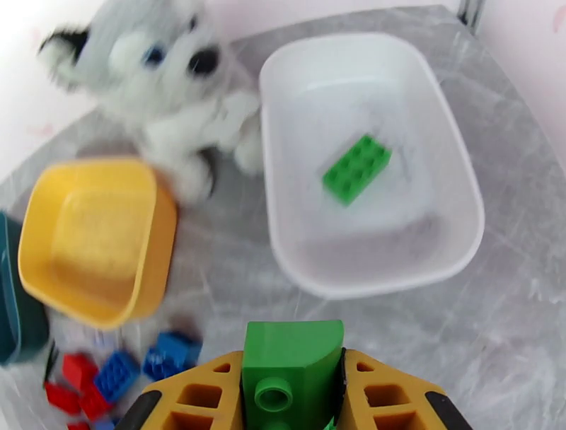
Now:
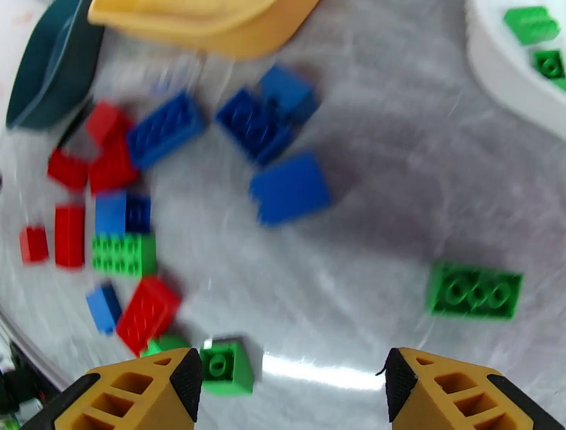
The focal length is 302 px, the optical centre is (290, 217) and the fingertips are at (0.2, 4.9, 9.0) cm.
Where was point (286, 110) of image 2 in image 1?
[180, 365]
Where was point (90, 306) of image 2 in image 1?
out of view
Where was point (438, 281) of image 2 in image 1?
out of view
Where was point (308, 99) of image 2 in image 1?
[191, 351]
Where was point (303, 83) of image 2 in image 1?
[181, 345]
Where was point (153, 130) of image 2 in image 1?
[109, 379]
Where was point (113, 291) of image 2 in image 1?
out of view
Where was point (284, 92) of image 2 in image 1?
[173, 354]
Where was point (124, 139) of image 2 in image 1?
[93, 384]
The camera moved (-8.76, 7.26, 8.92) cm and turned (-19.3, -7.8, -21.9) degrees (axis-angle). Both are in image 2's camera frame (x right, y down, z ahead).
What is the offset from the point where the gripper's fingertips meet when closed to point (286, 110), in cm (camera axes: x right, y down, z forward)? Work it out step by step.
Match in image 1: (180, 365)
Lens distortion: too large to triangulate
Depth by eye ≈ 17.3 cm
Right of the camera ≈ -0.2 cm
Down from the camera ≈ -6.4 cm
Offset = (right, down, depth) − fingertips = (-0.2, -6.4, 17.3) − (0.2, 4.9, 9.0) = (-0.4, -11.3, 8.3) cm
Between the fingers? no
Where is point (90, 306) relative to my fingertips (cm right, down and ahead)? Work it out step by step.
Match in image 1: out of view, so can't triangulate
Depth by eye ≈ 22.0 cm
Right of the camera ≈ -18.6 cm
Down from the camera ≈ 8.3 cm
Offset = (right, down, depth) − fingertips = (-18.6, 8.3, 22.0) − (0.2, 4.9, 9.0) = (-18.8, 3.4, 13.0) cm
Between the fingers? no
